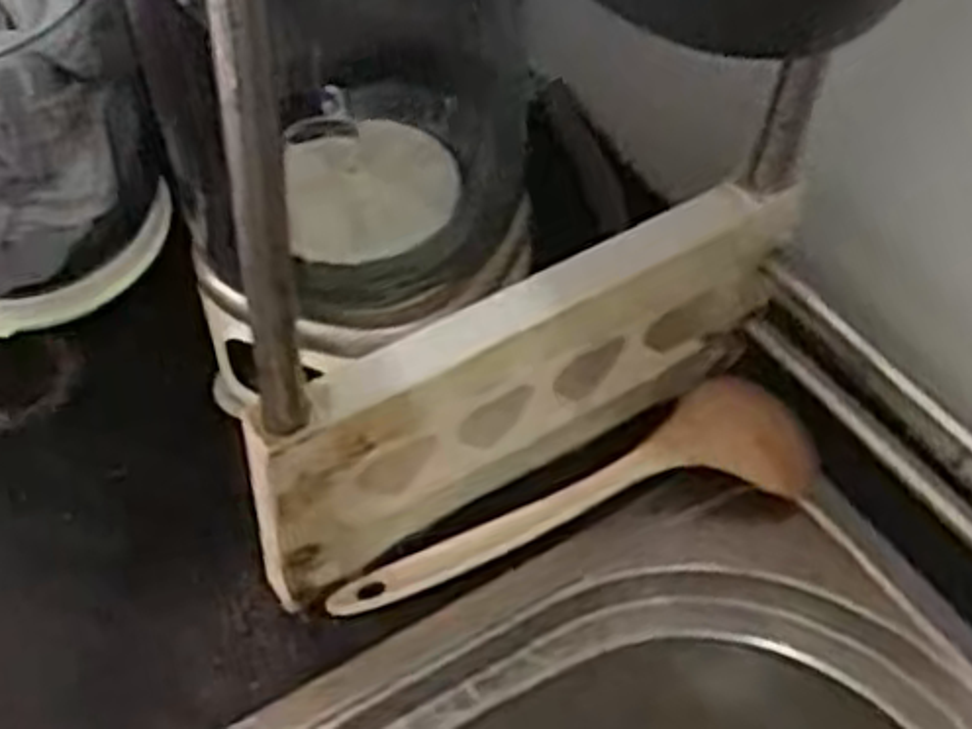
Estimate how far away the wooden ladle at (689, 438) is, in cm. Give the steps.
Endpoints: (324, 602), (816, 468)
Physical size ≈ 21.6 cm
Size in the image = √((816 - 324)² + (602 - 468)²) = 510 px
Focal length ≈ 1240 px
Distance from the camera = focal length · physical size / size in the image = 1240 · 21.6 / 510 = 52.5 cm
